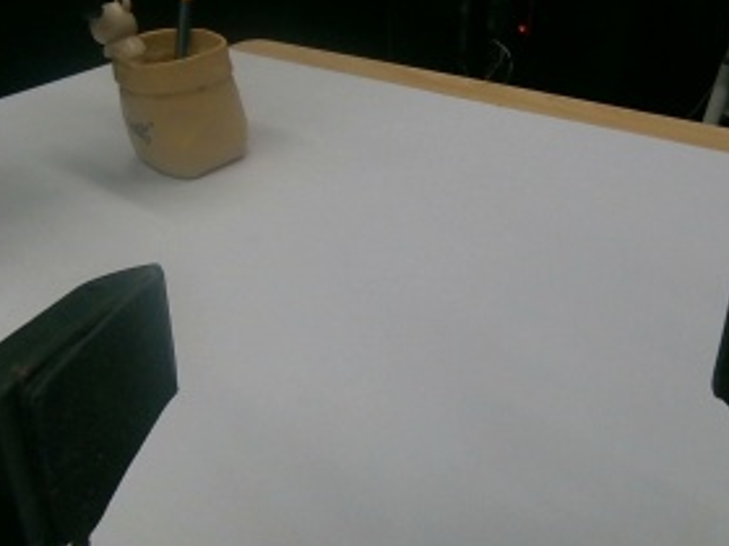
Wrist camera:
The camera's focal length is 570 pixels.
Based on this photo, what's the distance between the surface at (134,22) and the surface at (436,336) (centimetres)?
27 centimetres

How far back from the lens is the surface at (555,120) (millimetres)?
411 millimetres

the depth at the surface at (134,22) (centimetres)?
35 centimetres

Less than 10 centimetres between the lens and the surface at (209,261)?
no

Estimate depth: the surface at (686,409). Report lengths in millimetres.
201 millimetres

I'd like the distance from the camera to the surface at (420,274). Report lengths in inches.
11 inches

